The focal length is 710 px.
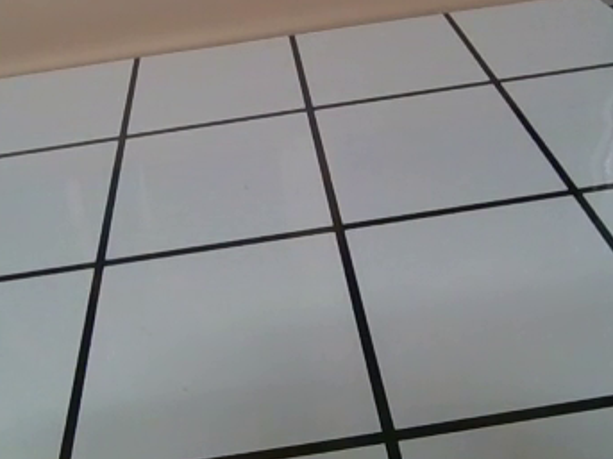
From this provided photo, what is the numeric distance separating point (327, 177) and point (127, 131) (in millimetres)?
120

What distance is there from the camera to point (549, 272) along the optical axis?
0.26 metres

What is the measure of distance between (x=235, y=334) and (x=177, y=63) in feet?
0.76

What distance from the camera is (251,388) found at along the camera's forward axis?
23.5cm

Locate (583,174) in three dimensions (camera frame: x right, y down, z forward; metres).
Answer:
(0.119, -0.024, 0.305)

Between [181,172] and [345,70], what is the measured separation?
122 millimetres

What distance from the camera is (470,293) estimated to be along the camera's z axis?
0.847 ft

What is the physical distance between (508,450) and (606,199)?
0.422ft

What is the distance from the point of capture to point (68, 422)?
0.23 metres

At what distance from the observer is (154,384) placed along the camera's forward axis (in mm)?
240

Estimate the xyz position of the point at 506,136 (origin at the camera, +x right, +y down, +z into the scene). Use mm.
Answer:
(94, -44, 333)

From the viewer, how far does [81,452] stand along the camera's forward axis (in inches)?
8.74

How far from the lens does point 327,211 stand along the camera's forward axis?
0.991ft

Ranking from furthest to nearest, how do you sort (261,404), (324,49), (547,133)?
(324,49) > (547,133) > (261,404)

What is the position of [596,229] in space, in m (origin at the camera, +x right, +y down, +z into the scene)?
(0.113, 0.000, 0.278)

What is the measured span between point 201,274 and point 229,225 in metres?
0.03

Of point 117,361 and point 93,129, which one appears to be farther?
point 93,129

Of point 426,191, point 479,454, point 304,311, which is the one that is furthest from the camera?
point 426,191

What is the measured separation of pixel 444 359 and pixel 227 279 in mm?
89

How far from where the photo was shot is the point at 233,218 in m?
0.30

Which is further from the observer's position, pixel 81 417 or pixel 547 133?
pixel 547 133

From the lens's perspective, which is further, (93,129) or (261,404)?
(93,129)

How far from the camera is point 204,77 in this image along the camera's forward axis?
1.346 ft
